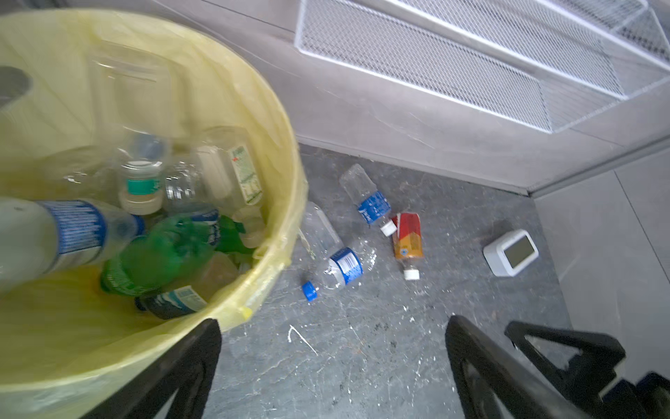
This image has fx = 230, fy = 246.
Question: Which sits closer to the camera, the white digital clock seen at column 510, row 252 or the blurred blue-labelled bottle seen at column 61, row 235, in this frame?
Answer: The blurred blue-labelled bottle.

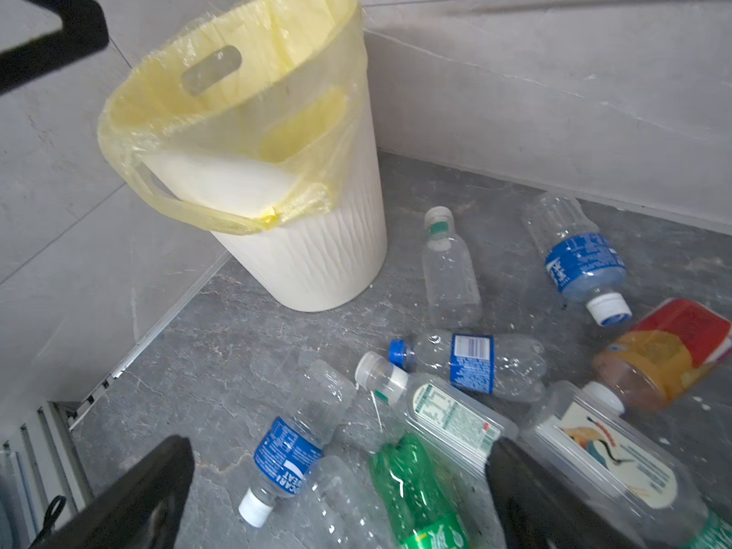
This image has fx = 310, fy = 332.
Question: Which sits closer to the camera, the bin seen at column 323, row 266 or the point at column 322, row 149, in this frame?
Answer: The point at column 322, row 149.

